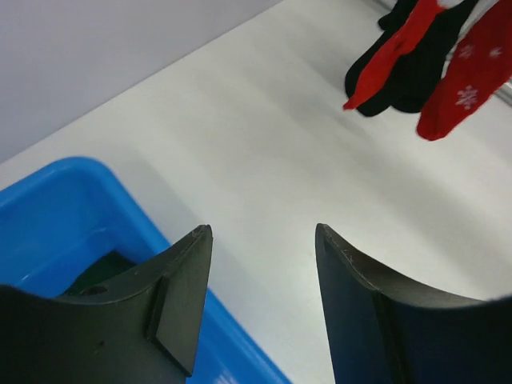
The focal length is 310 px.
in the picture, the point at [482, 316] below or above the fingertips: Below.
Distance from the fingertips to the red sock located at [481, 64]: 27 centimeters.
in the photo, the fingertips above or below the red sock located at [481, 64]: Below.
